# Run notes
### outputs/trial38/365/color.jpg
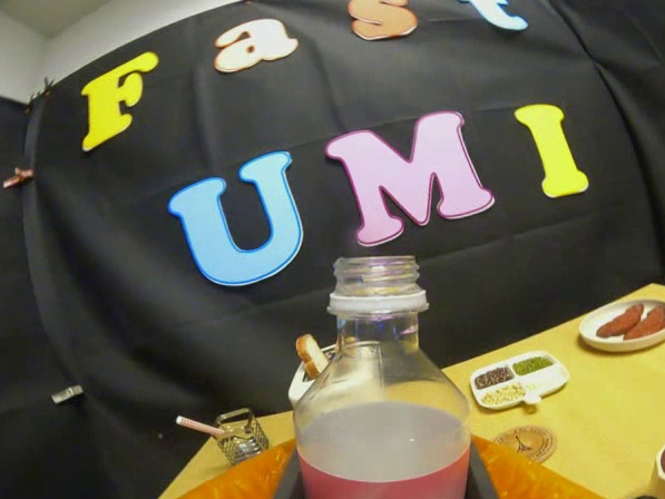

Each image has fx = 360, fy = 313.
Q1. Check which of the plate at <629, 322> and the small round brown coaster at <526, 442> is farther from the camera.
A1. The plate.

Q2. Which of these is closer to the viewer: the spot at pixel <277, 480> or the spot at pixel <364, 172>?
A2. The nearer one is the spot at pixel <277, 480>.

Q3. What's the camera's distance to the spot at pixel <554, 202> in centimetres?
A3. I'd estimate 82.8 cm.

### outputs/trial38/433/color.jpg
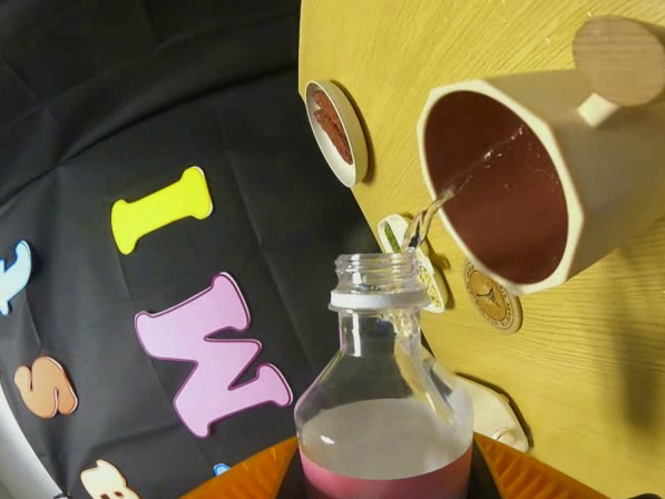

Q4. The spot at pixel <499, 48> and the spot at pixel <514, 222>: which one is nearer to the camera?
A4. The closer one is the spot at pixel <514, 222>.

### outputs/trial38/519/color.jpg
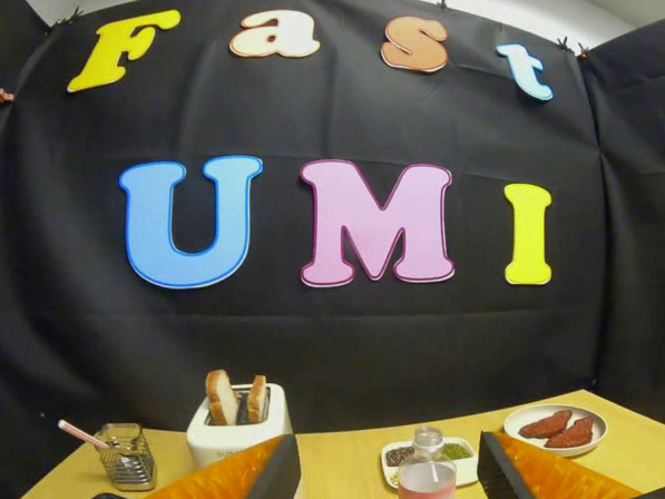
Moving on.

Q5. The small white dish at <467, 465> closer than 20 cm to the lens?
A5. No

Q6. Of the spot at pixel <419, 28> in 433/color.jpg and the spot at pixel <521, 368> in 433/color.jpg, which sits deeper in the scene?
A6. It's the spot at pixel <521, 368> in 433/color.jpg.

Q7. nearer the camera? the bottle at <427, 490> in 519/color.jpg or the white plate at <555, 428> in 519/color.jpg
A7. The bottle is nearer the lens.

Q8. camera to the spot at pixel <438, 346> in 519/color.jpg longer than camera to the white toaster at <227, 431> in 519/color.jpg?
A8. Yes

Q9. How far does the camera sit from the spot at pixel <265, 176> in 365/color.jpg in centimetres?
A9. It's roughly 83.5 cm from the lens.

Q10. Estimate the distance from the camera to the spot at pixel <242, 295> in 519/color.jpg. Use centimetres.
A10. I'd say 71.9 cm.

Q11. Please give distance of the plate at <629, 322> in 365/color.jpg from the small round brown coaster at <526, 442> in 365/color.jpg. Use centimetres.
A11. Estimated: 38.5 cm.

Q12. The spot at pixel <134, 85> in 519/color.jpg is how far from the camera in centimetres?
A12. Depth: 71.5 cm.

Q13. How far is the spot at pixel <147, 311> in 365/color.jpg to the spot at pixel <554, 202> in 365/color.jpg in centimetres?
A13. Just about 107.6 cm.

